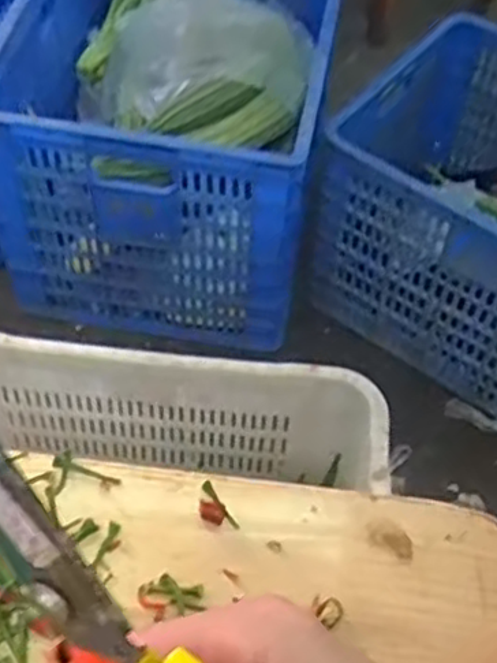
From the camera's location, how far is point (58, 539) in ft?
0.624

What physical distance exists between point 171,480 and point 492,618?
17.0cm

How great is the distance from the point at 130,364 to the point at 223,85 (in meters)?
0.503

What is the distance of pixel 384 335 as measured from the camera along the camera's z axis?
1432 mm

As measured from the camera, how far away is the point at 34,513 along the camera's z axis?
0.189 meters

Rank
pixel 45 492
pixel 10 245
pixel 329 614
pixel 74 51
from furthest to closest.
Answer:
1. pixel 74 51
2. pixel 10 245
3. pixel 45 492
4. pixel 329 614

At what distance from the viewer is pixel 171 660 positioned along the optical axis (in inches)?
7.64

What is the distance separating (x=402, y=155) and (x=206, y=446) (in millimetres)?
678

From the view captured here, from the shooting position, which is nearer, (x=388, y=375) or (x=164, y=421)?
(x=164, y=421)

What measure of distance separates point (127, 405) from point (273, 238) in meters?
0.341

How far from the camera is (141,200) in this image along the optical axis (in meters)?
1.231

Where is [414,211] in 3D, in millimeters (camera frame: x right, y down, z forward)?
(238, -172, 1232)

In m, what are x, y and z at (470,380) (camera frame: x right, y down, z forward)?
(0.358, 0.079, 1.369)

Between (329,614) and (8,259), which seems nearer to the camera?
(329,614)

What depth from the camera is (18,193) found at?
1.265 meters

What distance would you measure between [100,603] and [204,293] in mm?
1172

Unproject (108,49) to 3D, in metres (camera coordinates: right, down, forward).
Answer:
(-0.254, -0.510, 1.592)

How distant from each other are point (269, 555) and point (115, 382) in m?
0.697

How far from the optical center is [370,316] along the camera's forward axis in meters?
1.430

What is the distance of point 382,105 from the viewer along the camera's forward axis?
1.487 m

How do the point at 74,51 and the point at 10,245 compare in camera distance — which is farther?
the point at 74,51

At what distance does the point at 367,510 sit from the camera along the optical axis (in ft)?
1.394

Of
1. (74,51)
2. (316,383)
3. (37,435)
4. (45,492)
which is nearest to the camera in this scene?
(45,492)
